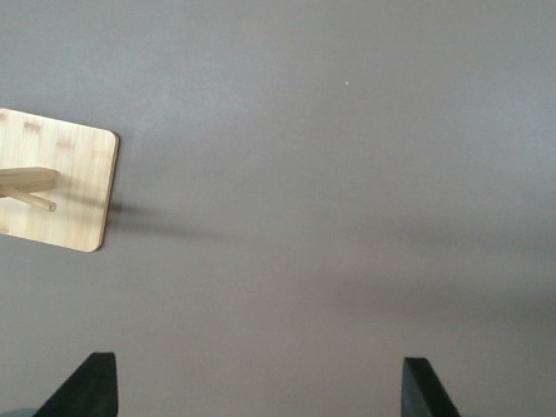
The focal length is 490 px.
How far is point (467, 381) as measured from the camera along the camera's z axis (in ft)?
2.122

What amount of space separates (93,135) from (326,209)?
31.2cm

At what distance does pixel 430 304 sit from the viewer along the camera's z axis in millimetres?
638

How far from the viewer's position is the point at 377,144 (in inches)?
24.29

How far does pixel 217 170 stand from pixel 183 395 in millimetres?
308

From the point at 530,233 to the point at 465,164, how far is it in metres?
0.126

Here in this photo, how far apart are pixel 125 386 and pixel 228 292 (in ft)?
0.637

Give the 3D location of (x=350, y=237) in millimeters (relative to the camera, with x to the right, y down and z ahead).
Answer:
(94, 37, 632)

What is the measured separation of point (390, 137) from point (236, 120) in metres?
0.198

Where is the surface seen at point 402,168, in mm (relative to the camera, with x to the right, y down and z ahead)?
(160, -52, 619)

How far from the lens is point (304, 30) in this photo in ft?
1.983

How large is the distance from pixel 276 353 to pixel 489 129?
40.4 cm

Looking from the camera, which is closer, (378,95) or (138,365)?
(378,95)

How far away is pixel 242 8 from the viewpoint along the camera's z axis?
1.983 feet

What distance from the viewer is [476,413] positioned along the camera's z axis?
65.1cm

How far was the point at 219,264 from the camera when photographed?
2.108ft

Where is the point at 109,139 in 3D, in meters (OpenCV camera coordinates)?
(-0.213, -0.088, 0.619)

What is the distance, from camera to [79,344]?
662 millimetres

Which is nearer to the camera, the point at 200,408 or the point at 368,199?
the point at 368,199

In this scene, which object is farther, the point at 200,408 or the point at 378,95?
the point at 200,408

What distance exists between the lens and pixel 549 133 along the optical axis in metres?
0.607
